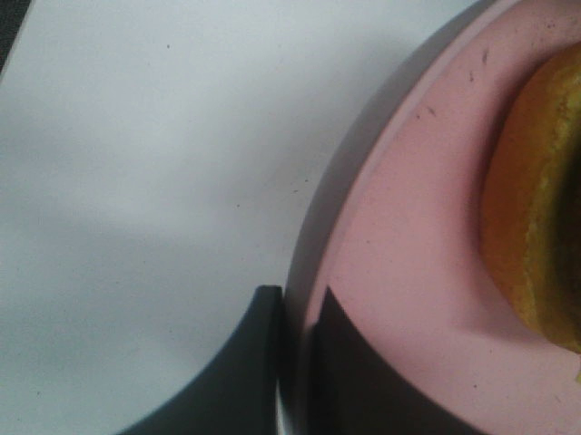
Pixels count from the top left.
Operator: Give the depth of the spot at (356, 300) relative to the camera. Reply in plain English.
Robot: Around 11.6 cm.
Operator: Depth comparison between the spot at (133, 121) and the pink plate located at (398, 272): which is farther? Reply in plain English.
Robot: I'd go with the spot at (133, 121).
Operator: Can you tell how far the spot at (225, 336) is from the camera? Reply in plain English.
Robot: 24.2 cm from the camera.
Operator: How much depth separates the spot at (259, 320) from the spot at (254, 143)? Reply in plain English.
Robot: Depth difference is 11.4 cm.
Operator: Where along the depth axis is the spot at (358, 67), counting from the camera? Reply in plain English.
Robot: The spot at (358, 67) sits about 22.1 cm away.
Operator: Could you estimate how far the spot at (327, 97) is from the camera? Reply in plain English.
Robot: About 21.8 cm.
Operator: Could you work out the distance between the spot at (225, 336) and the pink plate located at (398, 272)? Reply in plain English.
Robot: They're about 14.8 cm apart.
